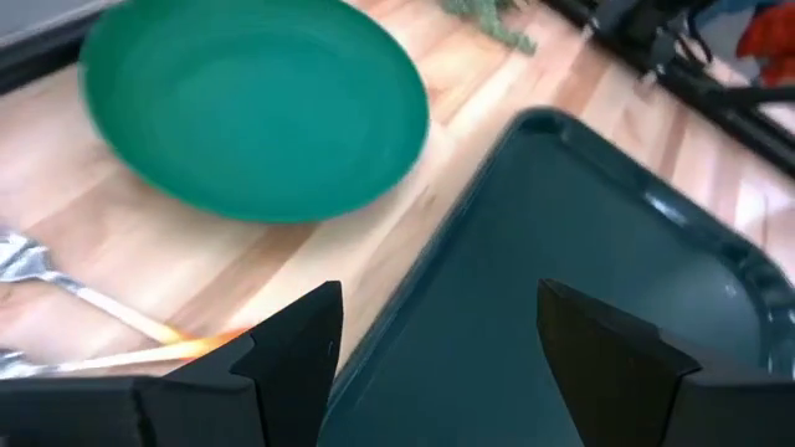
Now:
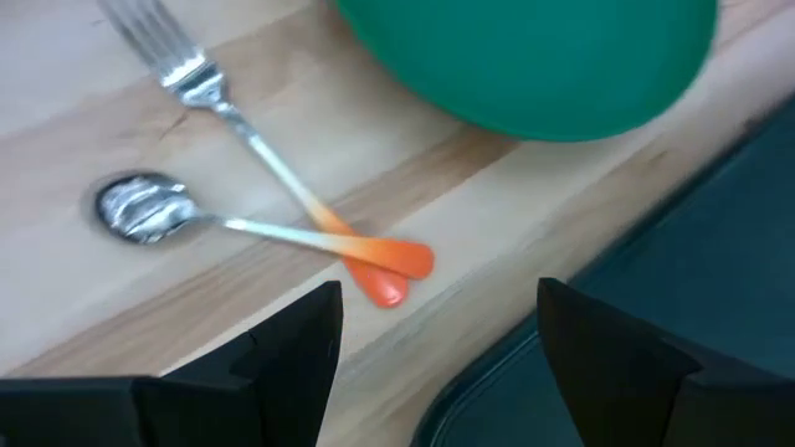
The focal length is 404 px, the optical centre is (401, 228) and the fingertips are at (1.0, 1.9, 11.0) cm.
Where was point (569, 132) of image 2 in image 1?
[345, 205]
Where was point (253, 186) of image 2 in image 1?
[92, 329]
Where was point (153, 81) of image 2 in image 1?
out of view
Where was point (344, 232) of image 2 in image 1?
[186, 340]
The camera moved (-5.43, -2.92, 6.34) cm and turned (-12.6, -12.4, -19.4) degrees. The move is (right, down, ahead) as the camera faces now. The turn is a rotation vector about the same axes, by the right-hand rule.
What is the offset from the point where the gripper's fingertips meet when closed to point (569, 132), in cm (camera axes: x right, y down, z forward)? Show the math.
In image 1: (345, 205)
Lens distortion: small
With the camera's turn undone = (345, 205) rotated by (12.6, 12.4, 19.4) degrees = (458, 112)
Disparity in x = 458 - 569 = -111 px
Pixels from centre = 458 - 401 = 57 px
Depth = (focal length * move right - pixels from centre * move ahead) / disparity = (404 * (-5.43) - 57 * 6.34) / (-111) = (-2193.72 - 361.38) / (-111) = -2555.1 / (-111) = 23.0 cm
Right of the camera = (x - centre x) * depth / focal length = (569 - 401) * 23.0 / 404 = 9.6 cm
Down from the camera = (y - centre y) * depth / focal length = (132 - 228) * 23.0 / 404 = -5.5 cm
Offset = (right, down, depth) - fingertips = (9.6, -5.5, 23.0) - (1.0, 1.9, 11.0) = (8.6, -7.4, 12.0) cm
Is that point where the fingertips would close? no
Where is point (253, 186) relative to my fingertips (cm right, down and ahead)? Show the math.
In image 1: (92, 329)
Lens distortion: too large to triangulate
Depth by eye ≈ 22.2 cm
Right of the camera = (x - centre x) * depth / focal length = (253 - 401) * 22.2 / 404 = -8.1 cm
Down from the camera = (y - centre y) * depth / focal length = (186 - 228) * 22.2 / 404 = -2.3 cm
Offset = (right, down, depth) - fingertips = (-8.1, -2.3, 22.2) - (1.0, 1.9, 11.0) = (-9.1, -4.2, 11.2) cm
Is that point where the fingertips would close? no
